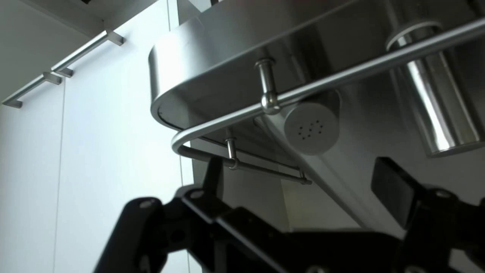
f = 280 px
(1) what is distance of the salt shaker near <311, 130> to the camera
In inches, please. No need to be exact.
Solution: 7 inches from the camera.
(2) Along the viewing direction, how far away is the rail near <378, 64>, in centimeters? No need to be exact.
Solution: 15 centimeters, roughly.
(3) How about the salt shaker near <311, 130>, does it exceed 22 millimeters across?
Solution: yes
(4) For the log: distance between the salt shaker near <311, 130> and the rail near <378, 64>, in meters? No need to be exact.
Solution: Just about 0.06 meters.
